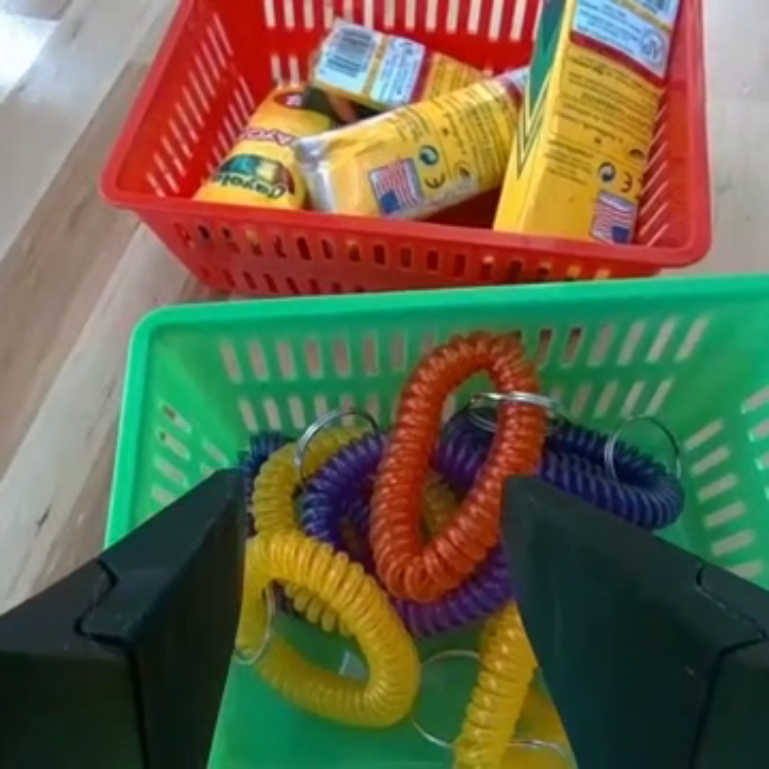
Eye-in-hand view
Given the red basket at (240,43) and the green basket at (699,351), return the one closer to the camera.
The green basket, I think.
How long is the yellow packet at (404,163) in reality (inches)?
Best guess, 2.3 inches.
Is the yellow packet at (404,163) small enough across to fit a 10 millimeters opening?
No.
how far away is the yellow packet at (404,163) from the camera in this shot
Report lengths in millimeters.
That's 189 millimeters.
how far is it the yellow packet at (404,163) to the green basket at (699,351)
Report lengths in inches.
Estimated: 3.5 inches.
